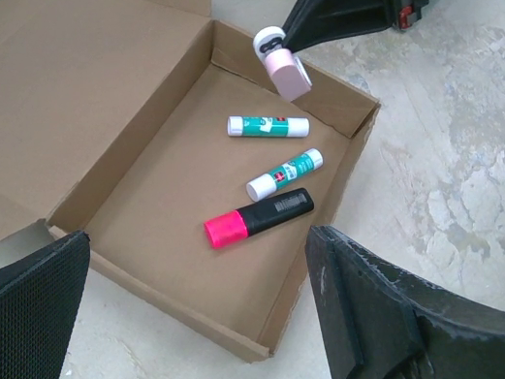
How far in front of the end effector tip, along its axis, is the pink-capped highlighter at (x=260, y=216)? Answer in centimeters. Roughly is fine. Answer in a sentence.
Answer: The approach depth from the fingertips to the pink-capped highlighter at (x=260, y=216) is about 13 centimeters.
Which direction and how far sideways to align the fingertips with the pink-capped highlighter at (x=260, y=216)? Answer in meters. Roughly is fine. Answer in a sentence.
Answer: The left/right displacement of the pink-capped highlighter at (x=260, y=216) relative to the tool tip is 0.04 meters to the right.
